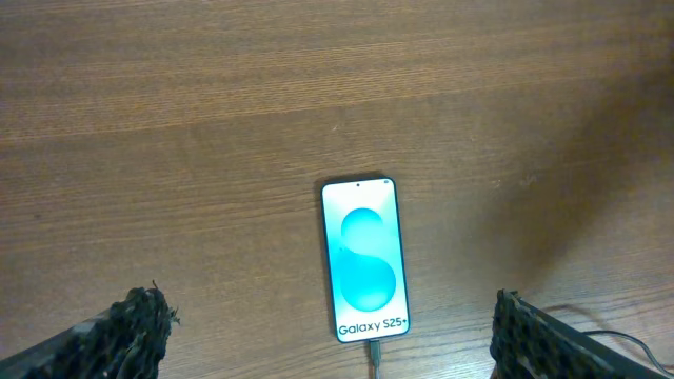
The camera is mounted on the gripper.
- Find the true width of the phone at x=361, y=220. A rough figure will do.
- 75 mm
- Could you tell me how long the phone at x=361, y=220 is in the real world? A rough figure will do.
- 157 mm
